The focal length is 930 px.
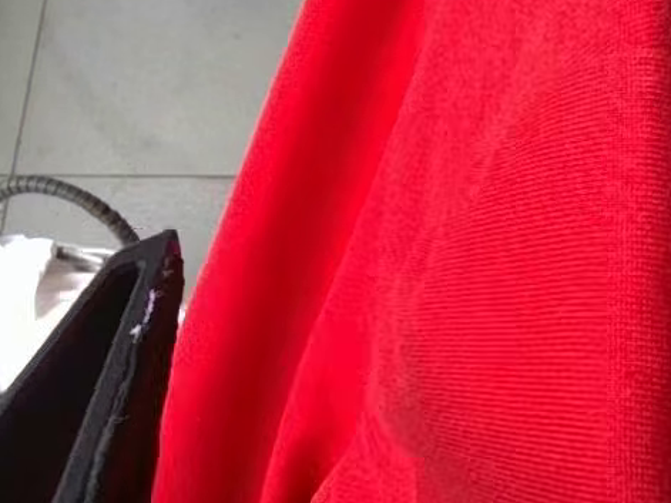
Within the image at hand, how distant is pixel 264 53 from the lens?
1.230 meters

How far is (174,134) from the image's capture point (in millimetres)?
1167

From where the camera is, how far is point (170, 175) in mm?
1135

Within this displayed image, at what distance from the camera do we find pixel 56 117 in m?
1.181

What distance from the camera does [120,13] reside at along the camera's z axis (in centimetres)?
126.6

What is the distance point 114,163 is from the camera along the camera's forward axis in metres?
1.146

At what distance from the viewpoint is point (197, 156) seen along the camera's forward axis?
115.0cm
